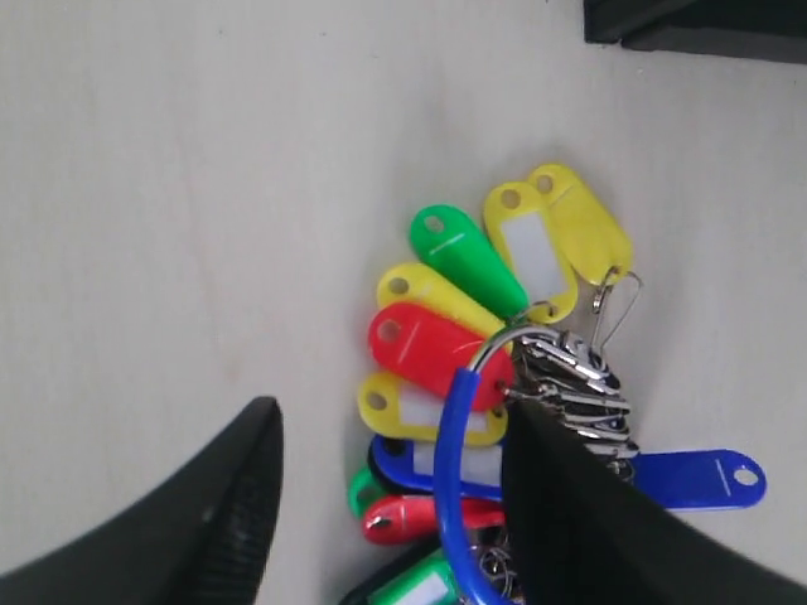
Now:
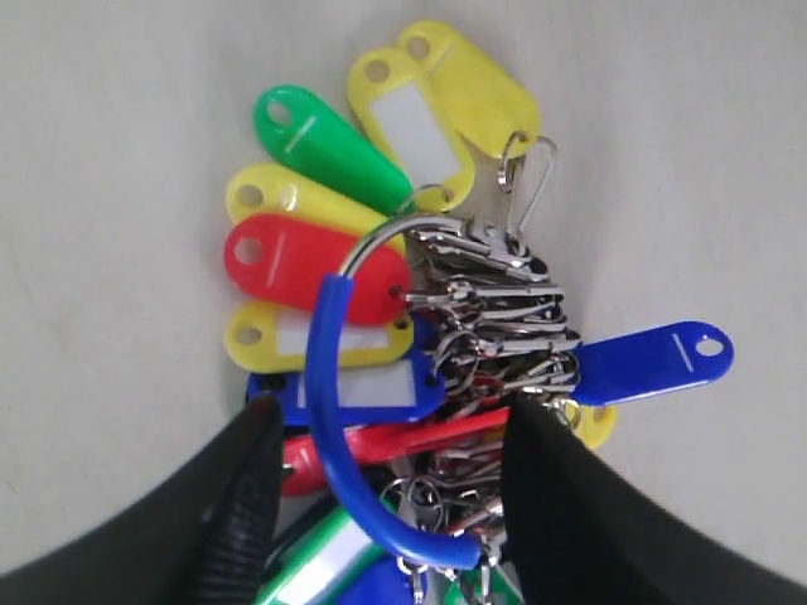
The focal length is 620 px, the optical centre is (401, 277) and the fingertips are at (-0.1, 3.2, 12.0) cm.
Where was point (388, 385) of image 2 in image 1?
[484, 465]
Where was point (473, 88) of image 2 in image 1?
[583, 225]
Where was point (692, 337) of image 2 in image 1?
[732, 465]
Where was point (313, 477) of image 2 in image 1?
[404, 530]
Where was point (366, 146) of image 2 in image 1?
[495, 260]
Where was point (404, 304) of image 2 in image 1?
[503, 397]
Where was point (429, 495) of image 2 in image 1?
[494, 566]
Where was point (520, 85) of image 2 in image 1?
[619, 227]
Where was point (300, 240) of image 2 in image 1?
[430, 328]
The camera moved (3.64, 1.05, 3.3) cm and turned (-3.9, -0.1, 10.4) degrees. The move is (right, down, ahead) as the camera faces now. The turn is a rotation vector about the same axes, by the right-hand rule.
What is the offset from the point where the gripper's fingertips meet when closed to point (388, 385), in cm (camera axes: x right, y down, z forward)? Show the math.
Match in image 1: (484, 465)
Lens distortion: small
Without the rotation = (484, 465) rotated by (3.9, 0.1, -10.4) degrees = (512, 402)
Parallax in x = 512 - 388 = 124 px
Pixels from centre = 512 - 401 = 111 px
Depth = (focal length * move right - pixels from centre * move ahead) / parallax = (620 * 3.64 - 111 * 3.3) / 124 = (2256.8 - 366.3) / 124 = 1890.5 / 124 = 15.2 cm
Right of the camera = (x - centre x) * depth / focal length = (388 - 401) * 15.2 / 620 = -0.3 cm
Down from the camera = (y - centre y) * depth / focal length = (385 - 277) * 15.2 / 620 = 2.6 cm
From the fingertips = (right, down, depth) - fingertips = (-0.3, 2.6, 15.2) - (-0.1, 3.2, 12.0) = (-0.2, -0.6, 3.2) cm
Would closing now pinch that exact spot? no
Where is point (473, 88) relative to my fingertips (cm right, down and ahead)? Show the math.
Match in image 1: (583, 225)
Lens distortion: small
Without the rotation = (583, 225) rotated by (3.9, 0.1, -10.4) degrees = (570, 150)
Parallax in x = 570 - 473 = 97 px
Pixels from centre = 570 - 401 = 169 px
Depth = (focal length * move right - pixels from centre * move ahead) / parallax = (620 * 3.64 - 169 * 3.3) / 97 = (2256.8 - 557.7) / 97 = 1699.1 / 97 = 17.5 cm
Right of the camera = (x - centre x) * depth / focal length = (473 - 401) * 17.5 / 620 = 2.0 cm
Down from the camera = (y - centre y) * depth / focal length = (88 - 277) * 17.5 / 620 = -5.3 cm
From the fingertips = (right, down, depth) - fingertips = (2.0, -5.3, 17.5) - (-0.1, 3.2, 12.0) = (2.1, -8.5, 5.5) cm
Would closing now pinch that exact spot? no
